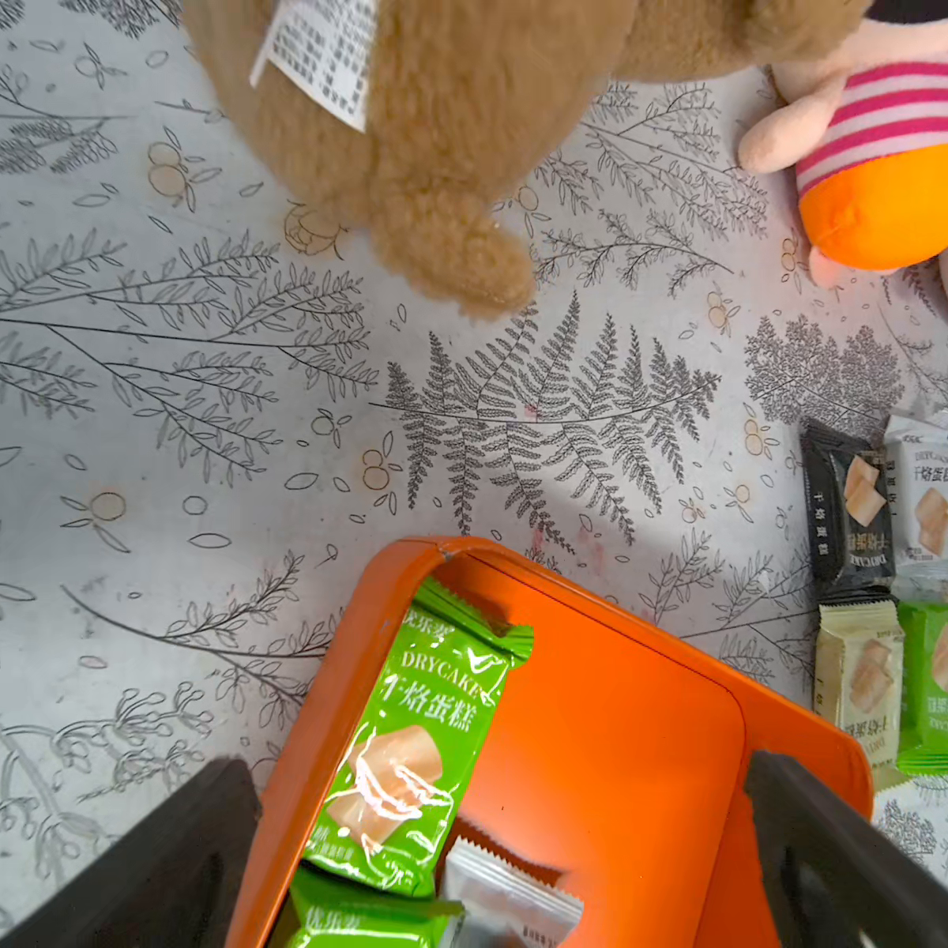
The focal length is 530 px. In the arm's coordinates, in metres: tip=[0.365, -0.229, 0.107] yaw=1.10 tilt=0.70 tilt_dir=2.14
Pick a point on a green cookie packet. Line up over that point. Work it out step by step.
Green cookie packet: at (425, 722)
Going straight down, the gripper lands at: (403, 692)
Error right in the image ≈ 0.007 m
Error up in the image ≈ -0.009 m
Image right, in the arm's axes = (cos(yaw), sin(yaw)) = (cos(1.10), sin(1.10)) = (0.454, 0.891)
Image up, in the arm's axes = (-sin(yaw), cos(yaw)) = (-0.891, 0.454)
Move = error right × image right + error up × image up = 0.007 × (0.454, 0.891) + (-0.009) × (-0.891, 0.454) = (0.011, 0.002) m
New position = tip + move = (0.365, -0.229) + (0.011, 0.002) = (0.376, -0.227) m
Distance to move = √(0.011² + 0.002²) = 0.011 m
Lined up already (within 0.02 m)? 0.011 < 0.02, so yes
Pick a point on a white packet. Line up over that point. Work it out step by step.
White packet: at (919, 452)
Going straight down, the gripper lands at: (403, 692)
Error right in the image ≈ 0.280 m
Error up in the image ≈ 0.084 m
Image right, in the arm's axes = (cos(yaw), sin(yaw)) = (cos(1.10), sin(1.10)) = (0.454, 0.891)
Image up, in the arm's axes = (-sin(yaw), cos(yaw)) = (-0.891, 0.454)
Move = error right × image right + error up × image up = 0.280 × (0.454, 0.891) + 0.084 × (-0.891, 0.454) = (0.052, 0.288) m
New position = tip + move = (0.365, -0.229) + (0.052, 0.288) = (0.417, 0.059) m
Distance to move = √(0.052² + 0.288²) = 0.293 m
Lined up already (within 0.02 m)? 0.293 ≥ 0.02, so no
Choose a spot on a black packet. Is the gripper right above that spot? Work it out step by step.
Black packet: at (846, 465)
Going straight down, the gripper lands at: (403, 692)
Error right in the image ≈ 0.224 m
Error up in the image ≈ 0.074 m
Image right, in the arm's axes = (cos(yaw), sin(yaw)) = (cos(1.10), sin(1.10)) = (0.454, 0.891)
Image up, in the arm's axes = (-sin(yaw), cos(yaw)) = (-0.891, 0.454)
Move = error right × image right + error up × image up = 0.224 × (0.454, 0.891) + 0.074 × (-0.891, 0.454) = (0.036, 0.233) m
New position = tip + move = (0.365, -0.229) + (0.036, 0.233) = (0.401, 0.004) m
Distance to move = √(0.036² + 0.233²) = 0.236 m
Lined up (within 0.02 m)? 0.236 ≥ 0.02, so no
